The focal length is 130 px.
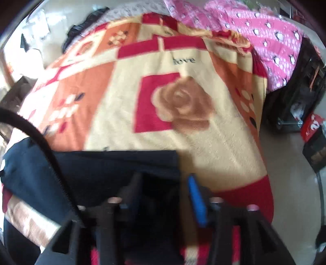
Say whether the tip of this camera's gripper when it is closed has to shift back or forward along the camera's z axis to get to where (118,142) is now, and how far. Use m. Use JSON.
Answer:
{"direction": "forward", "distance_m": 0.034}

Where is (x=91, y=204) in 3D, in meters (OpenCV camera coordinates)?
(-0.073, 0.060, 0.100)

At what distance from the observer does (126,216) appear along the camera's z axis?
0.202 feet

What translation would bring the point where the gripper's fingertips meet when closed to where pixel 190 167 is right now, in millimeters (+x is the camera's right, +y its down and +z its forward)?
(27, -12, 3)

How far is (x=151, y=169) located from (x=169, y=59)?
0.885ft

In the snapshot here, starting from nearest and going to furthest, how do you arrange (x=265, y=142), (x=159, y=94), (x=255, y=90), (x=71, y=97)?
(x=159, y=94), (x=71, y=97), (x=255, y=90), (x=265, y=142)

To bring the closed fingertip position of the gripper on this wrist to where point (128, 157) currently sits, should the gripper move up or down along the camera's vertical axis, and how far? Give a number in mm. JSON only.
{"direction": "up", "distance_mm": 21}

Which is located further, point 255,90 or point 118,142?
point 255,90

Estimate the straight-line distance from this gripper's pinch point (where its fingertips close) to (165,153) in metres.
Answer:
0.029

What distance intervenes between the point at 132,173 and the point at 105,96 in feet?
0.634

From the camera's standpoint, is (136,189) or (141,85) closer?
(136,189)

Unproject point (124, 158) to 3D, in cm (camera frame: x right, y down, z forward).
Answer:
(-4.7, 1.7, 14.4)

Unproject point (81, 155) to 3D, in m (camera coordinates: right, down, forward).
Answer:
(-0.112, 0.016, 0.144)

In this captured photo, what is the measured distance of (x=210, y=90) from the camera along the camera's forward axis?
8.12 inches

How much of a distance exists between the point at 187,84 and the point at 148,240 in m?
0.245

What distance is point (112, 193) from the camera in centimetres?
10.9

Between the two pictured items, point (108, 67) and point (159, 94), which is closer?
point (159, 94)

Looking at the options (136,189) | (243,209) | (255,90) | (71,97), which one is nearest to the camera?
(243,209)

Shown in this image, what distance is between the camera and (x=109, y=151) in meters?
0.154

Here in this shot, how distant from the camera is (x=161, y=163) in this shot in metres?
0.135

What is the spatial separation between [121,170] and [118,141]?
0.052 meters

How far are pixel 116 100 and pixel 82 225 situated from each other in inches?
8.65

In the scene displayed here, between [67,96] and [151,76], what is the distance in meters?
0.256

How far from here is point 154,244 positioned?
0.081 meters

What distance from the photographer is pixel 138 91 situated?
224 millimetres

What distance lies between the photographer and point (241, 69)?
0.304 metres

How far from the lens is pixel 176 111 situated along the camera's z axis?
182mm
